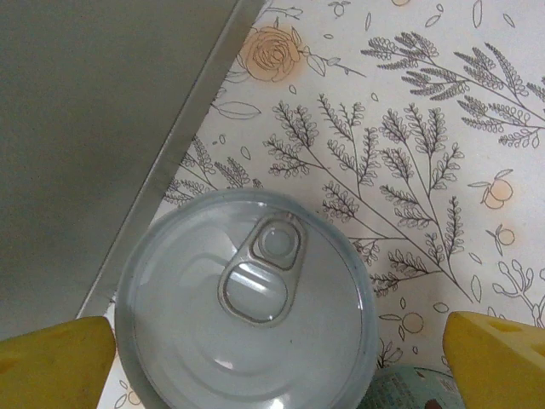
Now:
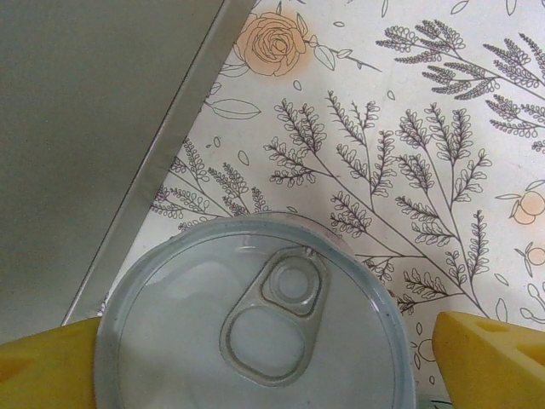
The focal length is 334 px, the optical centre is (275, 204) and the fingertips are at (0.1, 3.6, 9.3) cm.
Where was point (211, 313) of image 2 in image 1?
[211, 269]
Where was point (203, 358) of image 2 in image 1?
[203, 306]
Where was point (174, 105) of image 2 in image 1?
[185, 107]
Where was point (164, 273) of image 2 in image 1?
[173, 237]
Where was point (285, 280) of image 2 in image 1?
[271, 240]
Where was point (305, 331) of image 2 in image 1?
[288, 281]
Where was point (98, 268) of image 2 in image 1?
[116, 253]
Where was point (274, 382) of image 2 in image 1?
[263, 324]
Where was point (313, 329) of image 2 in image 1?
[294, 278]
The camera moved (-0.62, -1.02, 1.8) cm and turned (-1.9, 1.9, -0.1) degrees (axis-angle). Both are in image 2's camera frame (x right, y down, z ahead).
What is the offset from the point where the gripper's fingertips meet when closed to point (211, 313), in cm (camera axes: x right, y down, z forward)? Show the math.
In image 1: (211, 269)
Lens distortion: small
Corrected for the turn = (211, 269) rotated by (1.9, -1.9, 0.1) degrees = (200, 258)
Disparity in y = 258 − 313 = -55 px
Pixels from centre = 258 − 204 = 54 px
Depth = (focal length × move down − pixels from centre × move ahead) ÷ disparity = (334 × (-1.02) − 54 × 1.8) ÷ (-55) = (-340.68 − 97.2) ÷ (-55) = -437.88 ÷ (-55) = 8.0 cm
Right of the camera = (x − centre x) × depth ÷ focal length = (211 − 275) × 8.0 ÷ 334 = -1.5 cm
Down from the camera = (y − centre y) × depth ÷ focal length = (313 − 204) × 8.0 ÷ 334 = 2.6 cm
Offset = (right, down, depth) − fingertips = (-1.5, 2.6, 8.0) − (0.1, 3.6, 9.3) = (-1.6, -1.0, -1.3) cm
Between the fingers? maybe
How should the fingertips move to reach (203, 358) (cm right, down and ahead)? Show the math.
In image 1: (203, 306)
Lens distortion: small
Corrected for the turn = (203, 306) rotated by (1.9, -1.9, 0.1) degrees = (192, 295)
Disparity in y = 295 − 358 = -63 px
Pixels from centre = 295 − 204 = 91 px
Depth = (focal length × move down − pixels from centre × move ahead) ÷ disparity = (334 × (-1.02) − 91 × 1.8) ÷ (-63) = (-340.68 − 163.8) ÷ (-63) = -504.48 ÷ (-63) = 8.0 cm
Right of the camera = (x − centre x) × depth ÷ focal length = (203 − 275) × 8.0 ÷ 334 = -1.7 cm
Down from the camera = (y − centre y) × depth ÷ focal length = (358 − 204) × 8.0 ÷ 334 = 3.7 cm
Offset = (right, down, depth) − fingertips = (-1.7, 3.7, 8.0) − (0.1, 3.6, 9.3) = (-1.8, 0.1, -1.3) cm
Between the fingers? yes
